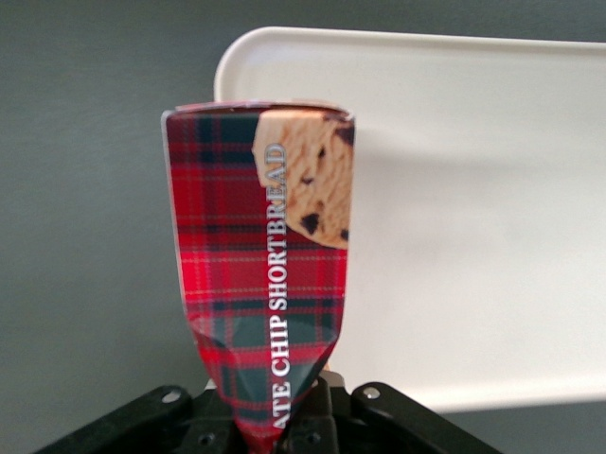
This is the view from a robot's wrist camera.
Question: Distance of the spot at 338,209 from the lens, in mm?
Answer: I'd estimate 80 millimeters.

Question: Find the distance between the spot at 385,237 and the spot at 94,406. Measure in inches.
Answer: Looks like 9.5 inches.

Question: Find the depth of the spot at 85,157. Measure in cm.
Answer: It's 22.7 centimeters away.

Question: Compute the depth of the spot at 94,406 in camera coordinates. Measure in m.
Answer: The spot at 94,406 sits about 0.263 meters away.

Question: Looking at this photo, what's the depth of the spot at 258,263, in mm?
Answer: It's 81 millimeters away.

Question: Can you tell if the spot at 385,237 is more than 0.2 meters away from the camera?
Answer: yes

